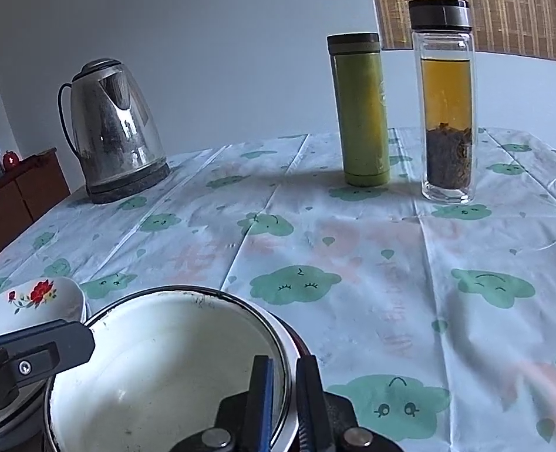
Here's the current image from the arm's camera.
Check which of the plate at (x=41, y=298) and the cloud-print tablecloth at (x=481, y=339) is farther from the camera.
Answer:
plate
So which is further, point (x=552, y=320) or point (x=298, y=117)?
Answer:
point (x=298, y=117)
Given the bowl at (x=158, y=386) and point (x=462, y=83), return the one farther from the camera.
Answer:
point (x=462, y=83)
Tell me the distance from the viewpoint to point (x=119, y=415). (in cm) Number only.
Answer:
13.6
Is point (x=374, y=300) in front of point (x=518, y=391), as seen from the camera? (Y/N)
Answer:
N.
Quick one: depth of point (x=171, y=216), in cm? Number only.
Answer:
45.1
